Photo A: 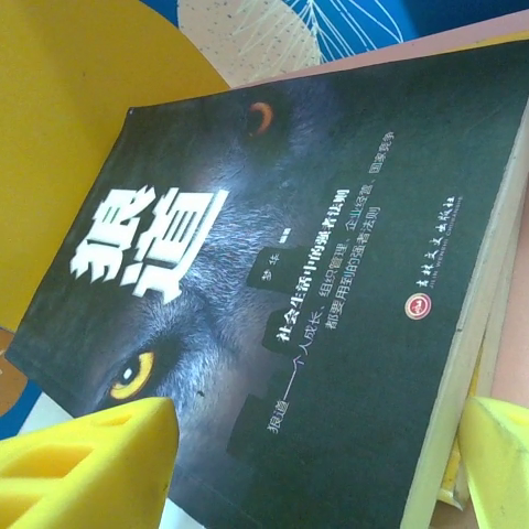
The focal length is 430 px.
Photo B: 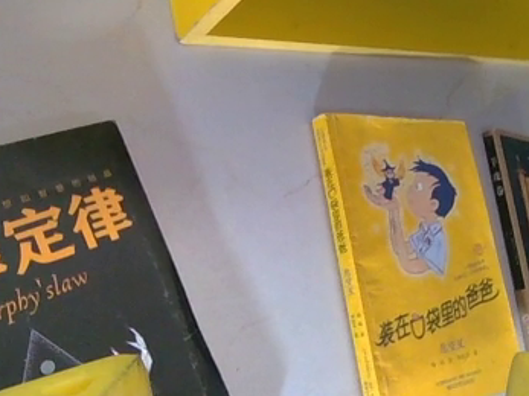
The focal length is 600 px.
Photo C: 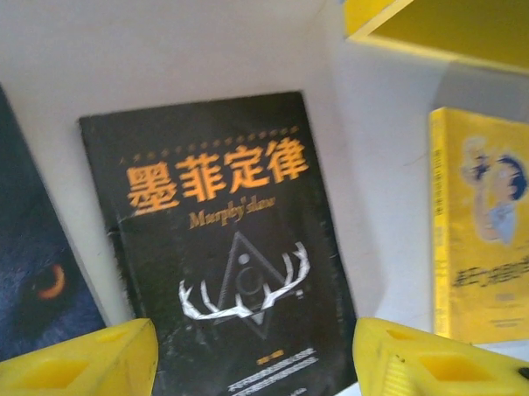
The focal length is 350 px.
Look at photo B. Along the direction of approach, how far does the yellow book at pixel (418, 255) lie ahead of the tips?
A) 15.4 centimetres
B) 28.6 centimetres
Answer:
B) 28.6 centimetres
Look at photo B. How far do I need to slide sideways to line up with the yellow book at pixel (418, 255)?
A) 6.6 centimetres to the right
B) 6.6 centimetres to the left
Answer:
A) 6.6 centimetres to the right
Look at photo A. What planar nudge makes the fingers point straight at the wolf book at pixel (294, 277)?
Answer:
0.7 centimetres to the left, 1.2 centimetres up
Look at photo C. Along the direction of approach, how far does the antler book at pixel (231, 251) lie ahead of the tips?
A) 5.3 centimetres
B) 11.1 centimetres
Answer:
B) 11.1 centimetres
